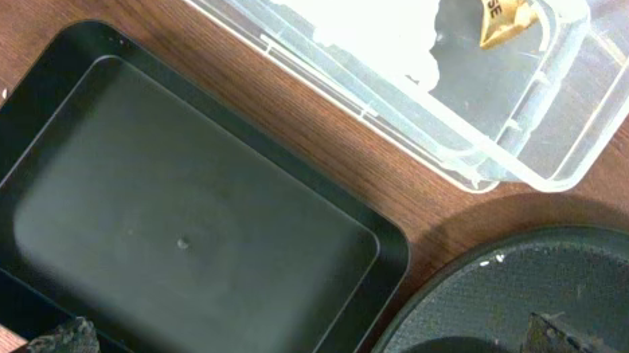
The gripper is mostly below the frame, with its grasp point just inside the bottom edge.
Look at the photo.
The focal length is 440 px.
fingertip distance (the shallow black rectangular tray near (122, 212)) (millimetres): 250
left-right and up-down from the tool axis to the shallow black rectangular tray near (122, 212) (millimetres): 135 to the left / 80 down
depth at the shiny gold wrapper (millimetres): 322
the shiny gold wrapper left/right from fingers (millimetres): 144 to the right
